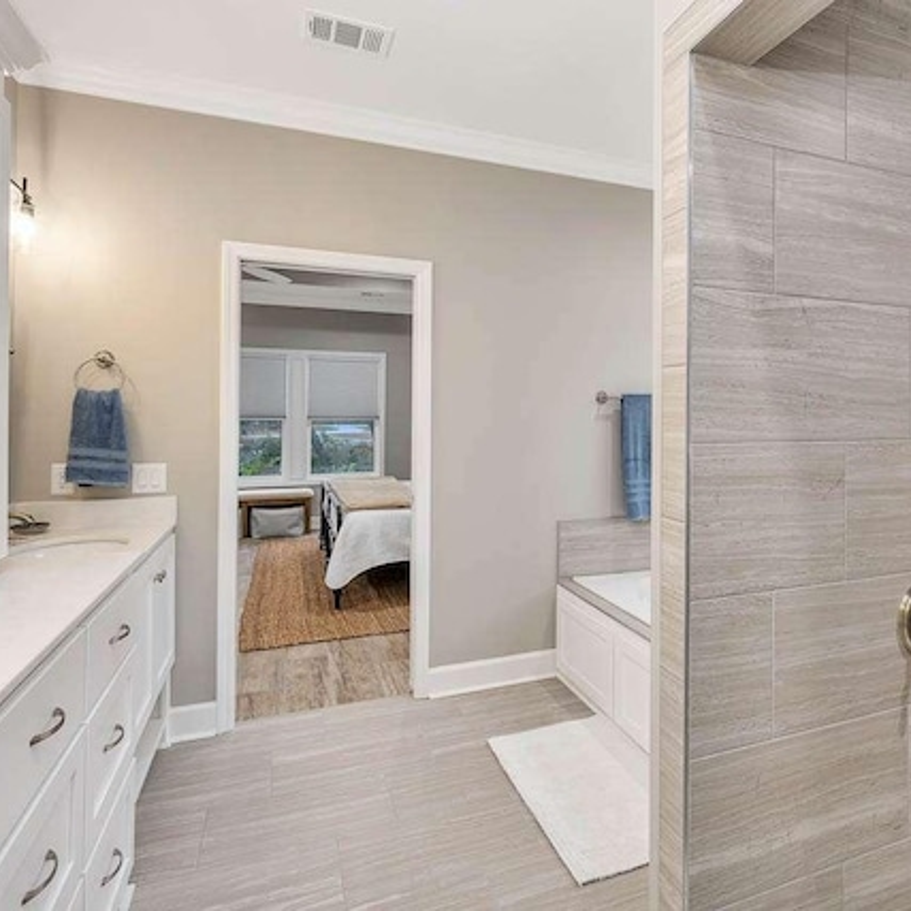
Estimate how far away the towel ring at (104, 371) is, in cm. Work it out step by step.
Edge pixels: (73, 378), (130, 379)
Physical size ≈ 23.4 cm
Size in pixels = √((130 - 73)² + (379 - 378)²) = 57 px
Focal length ≈ 590 px
Depth = focal length × physical size / size in pixels = 590 × 23.4 / 57 = 242.2 cm
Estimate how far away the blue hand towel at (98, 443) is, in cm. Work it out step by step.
Edge pixels: (102, 388), (97, 486)
Physical size ≈ 39.2 cm
Size in pixels = √((102 - 97)² + (486 - 388)²) = 98 px
Depth = focal length × physical size / size in pixels = 590 × 39.2 / 98 = 236.0 cm
